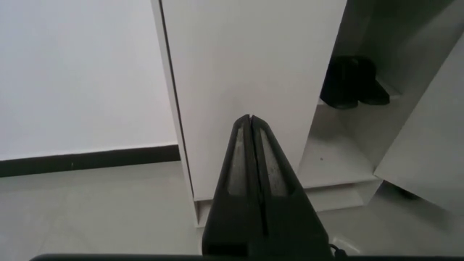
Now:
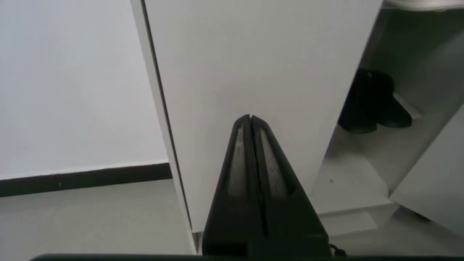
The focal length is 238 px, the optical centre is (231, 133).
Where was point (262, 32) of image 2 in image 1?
[254, 12]
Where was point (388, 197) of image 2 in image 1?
[373, 173]
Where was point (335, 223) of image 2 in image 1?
[322, 199]
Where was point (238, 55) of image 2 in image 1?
[235, 32]
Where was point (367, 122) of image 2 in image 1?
[349, 99]
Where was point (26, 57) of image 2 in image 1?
[48, 43]
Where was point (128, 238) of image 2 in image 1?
[136, 211]
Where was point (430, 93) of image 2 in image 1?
[405, 75]
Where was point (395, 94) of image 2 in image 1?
[377, 77]
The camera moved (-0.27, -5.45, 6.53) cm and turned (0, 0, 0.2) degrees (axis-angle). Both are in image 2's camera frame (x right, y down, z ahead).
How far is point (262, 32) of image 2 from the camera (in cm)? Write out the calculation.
Match in image 1: (254, 12)
Lens distortion: small
With the camera's turn undone = (254, 12) rotated by (0, 0, -0.2) degrees = (254, 12)
Parallax in y = 12 − 32 = -20 px
Pixels from centre = 12 − 133 = -121 px
Depth = (focal length × move down − pixels from centre × move ahead) / parallax = (238 × (-5.45) − (-121) × 6.53) / (-20) = (-1297.1 − (-790.13)) / (-20) = -506.97 / (-20) = 25.3 cm
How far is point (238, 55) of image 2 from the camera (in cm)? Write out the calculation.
Match in image 1: (235, 32)
Lens distortion: small
With the camera's turn undone = (235, 32) rotated by (0, 0, -0.2) degrees = (235, 32)
Parallax in y = 32 − 55 = -23 px
Pixels from centre = 32 − 133 = -101 px
Depth = (focal length × move down − pixels from centre × move ahead) / parallax = (238 × (-5.45) − (-101) × 6.53) / (-23) = (-1297.1 − (-659.53)) / (-23) = -637.57 / (-23) = 27.7 cm
